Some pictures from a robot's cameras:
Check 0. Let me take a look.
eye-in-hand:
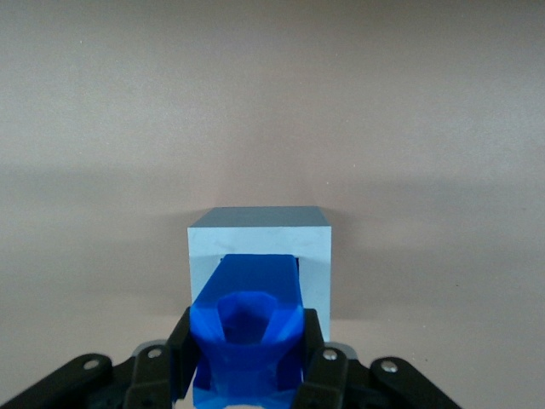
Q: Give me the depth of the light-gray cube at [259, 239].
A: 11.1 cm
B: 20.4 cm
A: B
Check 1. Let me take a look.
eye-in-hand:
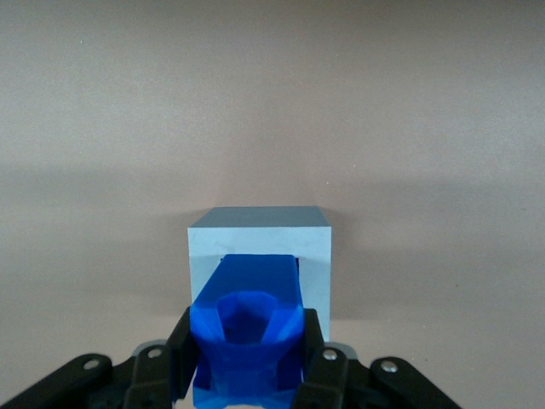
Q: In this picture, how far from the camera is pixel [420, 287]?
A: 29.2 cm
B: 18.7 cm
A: A
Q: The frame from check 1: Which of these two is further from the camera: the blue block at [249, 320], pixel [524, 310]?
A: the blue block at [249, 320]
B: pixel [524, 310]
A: B
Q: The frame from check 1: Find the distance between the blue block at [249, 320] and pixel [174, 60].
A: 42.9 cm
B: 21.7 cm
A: B
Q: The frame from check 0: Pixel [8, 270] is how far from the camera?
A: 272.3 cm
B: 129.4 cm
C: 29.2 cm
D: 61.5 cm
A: C
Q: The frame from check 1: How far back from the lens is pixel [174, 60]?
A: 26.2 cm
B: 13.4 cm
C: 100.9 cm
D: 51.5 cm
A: A
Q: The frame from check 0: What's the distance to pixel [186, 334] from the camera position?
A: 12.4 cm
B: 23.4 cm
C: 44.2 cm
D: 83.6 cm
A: A
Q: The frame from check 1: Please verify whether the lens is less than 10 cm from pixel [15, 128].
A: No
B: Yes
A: A
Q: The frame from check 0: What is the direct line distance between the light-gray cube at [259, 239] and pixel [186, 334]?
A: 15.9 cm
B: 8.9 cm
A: B
